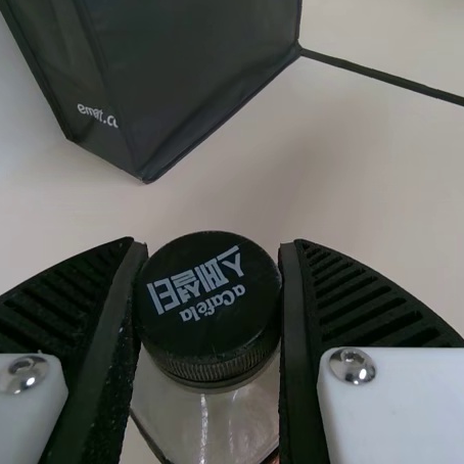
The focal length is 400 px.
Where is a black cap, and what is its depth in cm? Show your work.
Pixel: (207, 289)
Endpoints: (207, 232), (207, 386)
Size in the image = 386 - 232 = 154 px
Actual size ~ 4.1 cm
Depth = focal length * actual size / size in the image = 400 * 4.1 / 154 = 10.6 cm
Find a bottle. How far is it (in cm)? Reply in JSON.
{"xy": [203, 407], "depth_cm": 11.3}
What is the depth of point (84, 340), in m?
0.082
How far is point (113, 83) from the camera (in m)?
0.317
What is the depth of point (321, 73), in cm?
48.7
